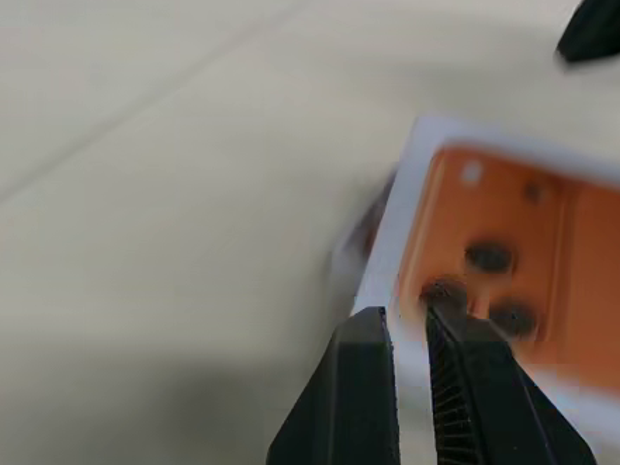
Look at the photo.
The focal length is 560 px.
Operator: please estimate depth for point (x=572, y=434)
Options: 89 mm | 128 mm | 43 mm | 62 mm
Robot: 62 mm
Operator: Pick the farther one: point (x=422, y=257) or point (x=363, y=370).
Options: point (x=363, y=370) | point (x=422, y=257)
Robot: point (x=422, y=257)
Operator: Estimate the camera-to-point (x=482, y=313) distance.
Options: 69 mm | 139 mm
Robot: 139 mm
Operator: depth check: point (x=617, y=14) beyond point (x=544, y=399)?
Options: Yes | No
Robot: Yes
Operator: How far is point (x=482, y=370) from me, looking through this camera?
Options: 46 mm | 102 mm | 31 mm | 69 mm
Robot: 69 mm
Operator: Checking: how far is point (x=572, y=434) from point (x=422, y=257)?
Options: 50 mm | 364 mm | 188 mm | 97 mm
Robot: 97 mm
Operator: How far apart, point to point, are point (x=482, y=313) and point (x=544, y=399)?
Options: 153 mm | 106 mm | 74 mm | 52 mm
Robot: 74 mm
